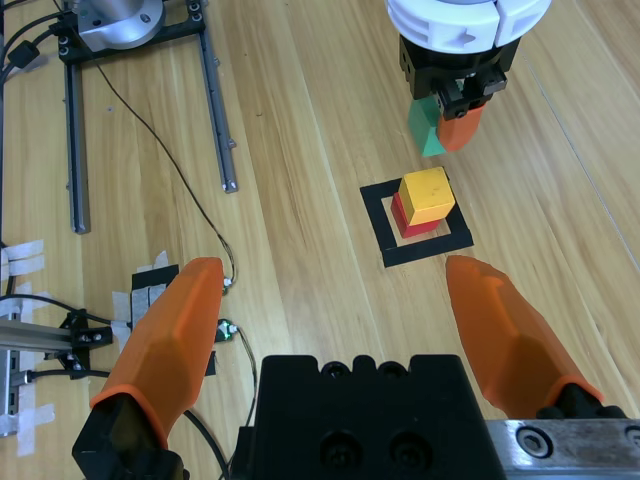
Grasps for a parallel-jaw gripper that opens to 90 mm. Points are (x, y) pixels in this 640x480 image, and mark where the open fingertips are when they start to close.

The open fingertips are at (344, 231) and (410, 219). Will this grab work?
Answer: No

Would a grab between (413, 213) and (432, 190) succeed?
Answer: No

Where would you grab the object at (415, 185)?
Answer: [[419, 167], [424, 239]]

